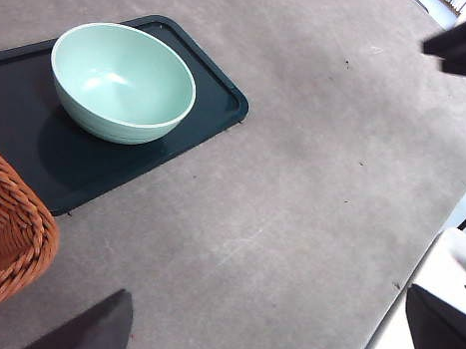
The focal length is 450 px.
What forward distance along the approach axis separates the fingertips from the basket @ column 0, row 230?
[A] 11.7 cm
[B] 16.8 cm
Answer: [B]
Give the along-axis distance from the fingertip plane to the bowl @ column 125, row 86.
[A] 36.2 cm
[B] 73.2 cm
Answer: [A]
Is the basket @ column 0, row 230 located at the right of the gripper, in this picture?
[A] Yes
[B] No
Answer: [B]
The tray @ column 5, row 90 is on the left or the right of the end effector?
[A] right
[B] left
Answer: [B]
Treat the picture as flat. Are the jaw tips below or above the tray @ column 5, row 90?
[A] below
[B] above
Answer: [A]
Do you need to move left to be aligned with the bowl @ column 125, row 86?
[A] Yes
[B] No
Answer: [A]
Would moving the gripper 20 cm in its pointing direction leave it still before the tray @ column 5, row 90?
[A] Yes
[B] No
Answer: [A]
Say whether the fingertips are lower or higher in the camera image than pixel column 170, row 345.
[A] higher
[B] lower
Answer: [A]
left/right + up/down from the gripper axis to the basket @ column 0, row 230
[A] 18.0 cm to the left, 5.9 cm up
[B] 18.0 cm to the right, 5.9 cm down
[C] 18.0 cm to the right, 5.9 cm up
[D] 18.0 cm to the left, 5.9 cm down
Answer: [D]
